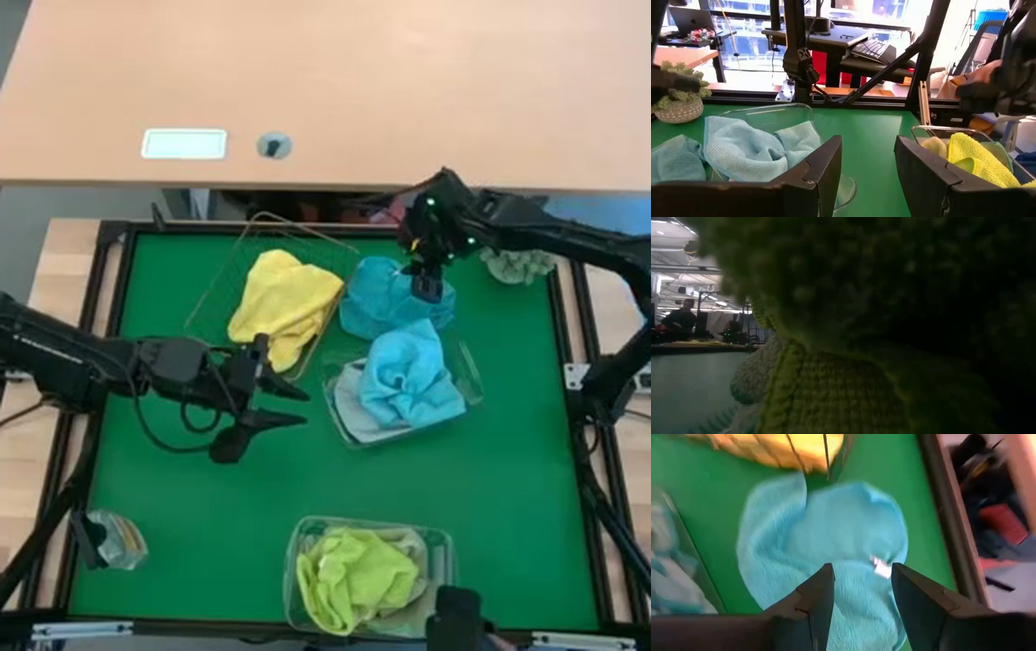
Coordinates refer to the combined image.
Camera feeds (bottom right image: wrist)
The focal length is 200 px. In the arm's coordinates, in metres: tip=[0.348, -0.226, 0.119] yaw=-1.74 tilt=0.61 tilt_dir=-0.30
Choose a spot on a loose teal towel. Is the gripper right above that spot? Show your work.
Loose teal towel: pixel (830, 548)
Where the gripper would land: (846, 583)
Offset right in the image ≈ -0.016 m
Offset up in the image ≈ 0.039 m
Image right, in the arm's axes = (cos(yaw), sin(yaw)) = (cos(-1.74), sin(-1.74)) = (-0.168, -0.986)
Image up, in the arm's axes = (-sin(yaw), cos(yaw)) = (0.986, -0.168)
Move = offset right × image right + offset up × image up = -0.016 × (-0.168, -0.986) + 0.039 × (0.986, -0.168) = (0.041, 0.009) m
Target = tip + move = (0.348, -0.226) + (0.041, 0.009) = (0.389, -0.217) m
Distance to move = √(0.041² + 0.009²) = 0.042 m
Lined up (within 0.02 m)? 0.042 ≥ 0.02, so no
